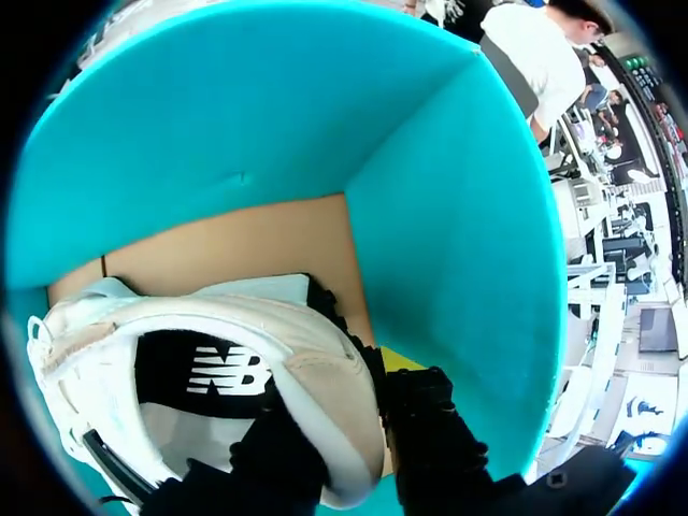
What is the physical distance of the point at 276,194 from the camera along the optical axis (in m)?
0.128

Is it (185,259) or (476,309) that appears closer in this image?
(476,309)

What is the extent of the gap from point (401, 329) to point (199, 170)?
129mm

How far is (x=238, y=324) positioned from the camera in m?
0.061

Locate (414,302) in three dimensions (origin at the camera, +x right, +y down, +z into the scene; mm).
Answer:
(26, 18, 106)

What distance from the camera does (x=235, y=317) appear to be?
6.2 centimetres

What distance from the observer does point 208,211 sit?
0.116 meters

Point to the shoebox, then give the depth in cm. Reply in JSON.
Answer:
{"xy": [452, 215], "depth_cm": 7.1}

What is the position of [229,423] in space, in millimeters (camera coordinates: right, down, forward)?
(-73, 89, 88)

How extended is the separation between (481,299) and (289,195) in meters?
0.124

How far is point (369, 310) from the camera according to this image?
0.162 metres

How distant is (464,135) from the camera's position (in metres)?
0.055

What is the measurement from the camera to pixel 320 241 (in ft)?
0.508

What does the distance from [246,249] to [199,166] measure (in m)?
0.076

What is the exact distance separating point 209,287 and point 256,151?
0.092m

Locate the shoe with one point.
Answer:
[162, 334]

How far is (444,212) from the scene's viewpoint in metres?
0.074

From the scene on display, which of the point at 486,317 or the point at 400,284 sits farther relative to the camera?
the point at 400,284

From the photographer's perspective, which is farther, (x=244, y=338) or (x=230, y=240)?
(x=230, y=240)
